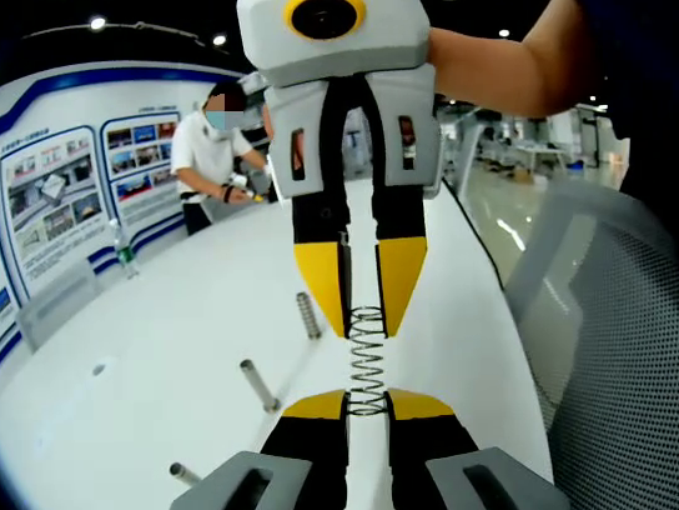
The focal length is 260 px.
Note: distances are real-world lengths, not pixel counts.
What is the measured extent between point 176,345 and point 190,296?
0.17 m

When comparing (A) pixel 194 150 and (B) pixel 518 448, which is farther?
(A) pixel 194 150

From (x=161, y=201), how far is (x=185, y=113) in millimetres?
988

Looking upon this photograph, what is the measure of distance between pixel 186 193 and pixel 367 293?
4.564ft

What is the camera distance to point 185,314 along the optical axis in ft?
1.34

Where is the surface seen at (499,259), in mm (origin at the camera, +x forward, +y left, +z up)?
(1748, -1213, -22)

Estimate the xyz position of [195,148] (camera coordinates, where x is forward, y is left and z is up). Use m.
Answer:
(1.126, 0.739, 0.544)

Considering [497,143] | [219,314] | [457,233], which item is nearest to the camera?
[219,314]

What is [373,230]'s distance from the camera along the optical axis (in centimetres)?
60.7

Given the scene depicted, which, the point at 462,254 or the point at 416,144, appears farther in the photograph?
the point at 462,254

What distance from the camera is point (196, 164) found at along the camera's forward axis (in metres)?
1.16

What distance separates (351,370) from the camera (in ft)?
0.77

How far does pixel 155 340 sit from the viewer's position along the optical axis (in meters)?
0.34

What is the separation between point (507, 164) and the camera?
408.2cm

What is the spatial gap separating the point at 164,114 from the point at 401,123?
279.6 centimetres

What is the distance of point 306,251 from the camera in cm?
11.5

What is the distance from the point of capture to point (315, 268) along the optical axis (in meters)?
0.12

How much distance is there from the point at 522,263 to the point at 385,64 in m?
0.28

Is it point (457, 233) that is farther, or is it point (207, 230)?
point (207, 230)

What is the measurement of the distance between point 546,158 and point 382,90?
17.288 feet

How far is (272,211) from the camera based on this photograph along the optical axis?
114.1 centimetres

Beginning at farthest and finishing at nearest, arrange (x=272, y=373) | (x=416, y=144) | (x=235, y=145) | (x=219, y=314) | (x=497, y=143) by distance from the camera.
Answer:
1. (x=497, y=143)
2. (x=235, y=145)
3. (x=219, y=314)
4. (x=272, y=373)
5. (x=416, y=144)

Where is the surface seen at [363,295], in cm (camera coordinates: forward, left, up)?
(35.7, -3.3, -5.5)
